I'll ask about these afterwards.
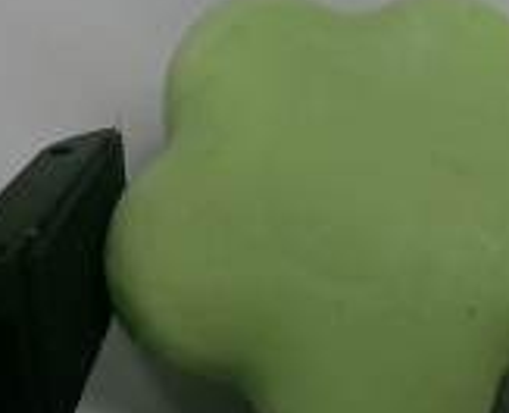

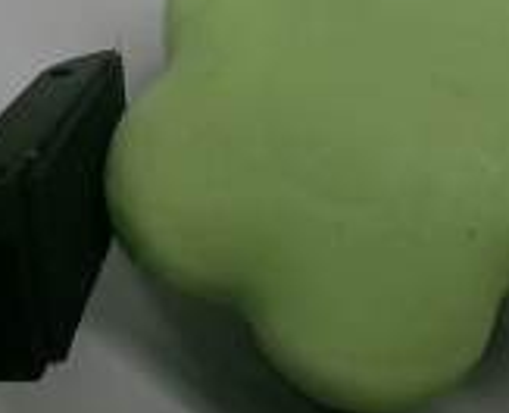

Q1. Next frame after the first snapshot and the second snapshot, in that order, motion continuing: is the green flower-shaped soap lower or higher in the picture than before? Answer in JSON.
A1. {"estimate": "higher"}

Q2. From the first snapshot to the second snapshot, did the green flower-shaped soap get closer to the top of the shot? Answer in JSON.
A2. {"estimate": "yes"}

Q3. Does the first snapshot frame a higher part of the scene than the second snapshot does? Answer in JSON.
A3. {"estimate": "yes"}

